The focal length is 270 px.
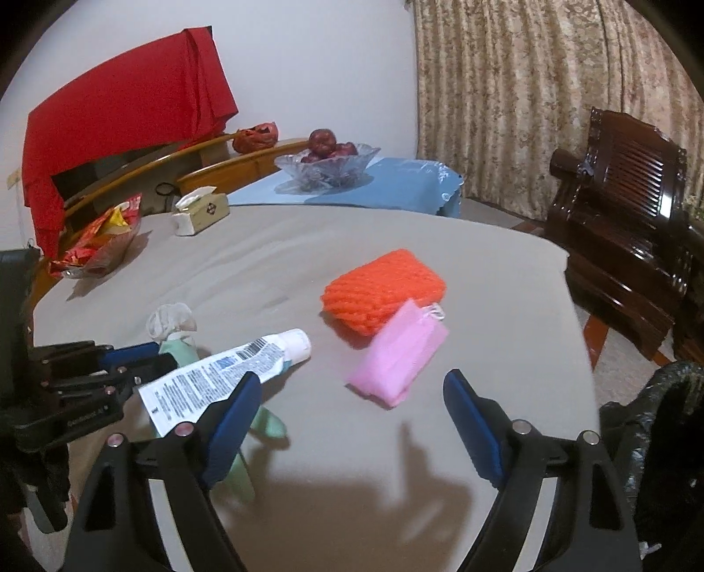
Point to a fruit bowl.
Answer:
(328, 163)

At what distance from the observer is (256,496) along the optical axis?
0.429 ft

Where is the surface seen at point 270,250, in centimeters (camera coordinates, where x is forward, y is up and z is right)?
(38.5, 7.3, -12.2)

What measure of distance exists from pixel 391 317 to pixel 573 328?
20.4 centimetres

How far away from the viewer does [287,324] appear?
0.258 meters

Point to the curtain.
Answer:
[506,88]

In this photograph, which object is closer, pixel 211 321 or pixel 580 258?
pixel 211 321

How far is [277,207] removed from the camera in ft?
1.810

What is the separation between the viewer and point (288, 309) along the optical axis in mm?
275

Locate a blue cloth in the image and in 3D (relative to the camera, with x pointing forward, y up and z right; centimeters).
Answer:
[396,189], at (58.0, 25.3, 10.2)

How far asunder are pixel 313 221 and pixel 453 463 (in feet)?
1.379

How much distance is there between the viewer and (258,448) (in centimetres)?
15.9

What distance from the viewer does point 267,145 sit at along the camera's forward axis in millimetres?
1193

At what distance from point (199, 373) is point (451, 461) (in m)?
0.175

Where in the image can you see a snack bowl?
[97, 247]

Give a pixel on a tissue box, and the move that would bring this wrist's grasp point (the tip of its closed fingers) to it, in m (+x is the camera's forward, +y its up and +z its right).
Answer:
[203, 214], offset (0.367, 0.221, -0.321)

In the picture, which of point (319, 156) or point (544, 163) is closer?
point (319, 156)

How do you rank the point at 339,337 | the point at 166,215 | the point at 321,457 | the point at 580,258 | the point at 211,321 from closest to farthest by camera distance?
the point at 321,457 → the point at 339,337 → the point at 211,321 → the point at 166,215 → the point at 580,258

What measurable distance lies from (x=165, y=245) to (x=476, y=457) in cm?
63.4

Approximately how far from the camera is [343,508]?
0.411 feet

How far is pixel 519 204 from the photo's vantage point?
1706 millimetres

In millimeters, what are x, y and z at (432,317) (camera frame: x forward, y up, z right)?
(207, -14, 63)
